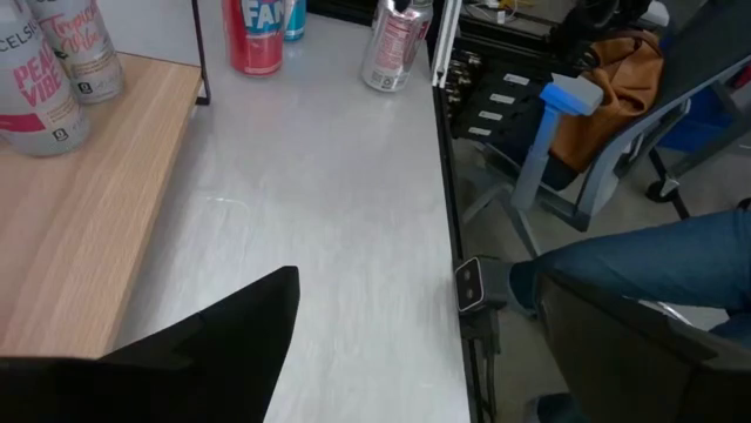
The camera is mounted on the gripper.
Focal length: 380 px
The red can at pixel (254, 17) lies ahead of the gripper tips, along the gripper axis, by 342 millimetres.
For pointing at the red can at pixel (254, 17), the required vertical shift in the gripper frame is up.
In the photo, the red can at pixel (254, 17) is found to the left of the gripper.
